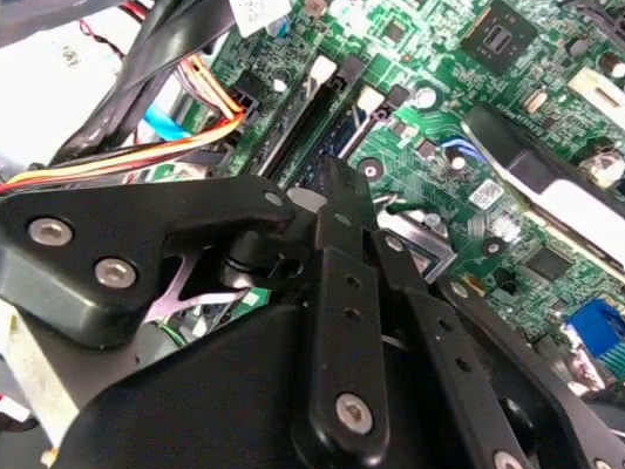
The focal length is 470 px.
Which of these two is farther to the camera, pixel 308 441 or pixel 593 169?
pixel 593 169

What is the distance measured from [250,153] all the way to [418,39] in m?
0.082

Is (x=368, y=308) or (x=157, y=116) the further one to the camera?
(x=157, y=116)

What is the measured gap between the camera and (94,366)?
71 millimetres

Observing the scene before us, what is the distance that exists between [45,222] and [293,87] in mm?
127

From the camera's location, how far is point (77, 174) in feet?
0.489

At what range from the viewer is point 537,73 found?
181mm

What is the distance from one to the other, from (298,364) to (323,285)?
0.059 ft

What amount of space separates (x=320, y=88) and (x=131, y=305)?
12.4 centimetres

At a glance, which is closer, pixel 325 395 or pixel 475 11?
pixel 325 395

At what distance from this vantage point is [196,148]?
15.8 cm

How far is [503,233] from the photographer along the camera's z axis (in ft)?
0.735

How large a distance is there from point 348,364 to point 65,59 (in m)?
0.127

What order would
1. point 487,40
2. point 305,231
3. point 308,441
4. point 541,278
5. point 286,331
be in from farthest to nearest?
point 541,278, point 487,40, point 305,231, point 286,331, point 308,441

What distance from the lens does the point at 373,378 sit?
2.91 inches

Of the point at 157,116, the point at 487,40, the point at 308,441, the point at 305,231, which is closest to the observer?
the point at 308,441

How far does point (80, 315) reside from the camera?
69 mm

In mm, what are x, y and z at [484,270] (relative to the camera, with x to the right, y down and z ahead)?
(87, 18, 236)

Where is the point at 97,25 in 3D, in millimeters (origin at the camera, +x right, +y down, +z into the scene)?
(-64, -62, 133)

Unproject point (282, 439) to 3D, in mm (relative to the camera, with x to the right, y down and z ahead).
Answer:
(-4, 28, 65)

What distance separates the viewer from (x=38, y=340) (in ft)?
0.230

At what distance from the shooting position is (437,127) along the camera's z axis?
194mm
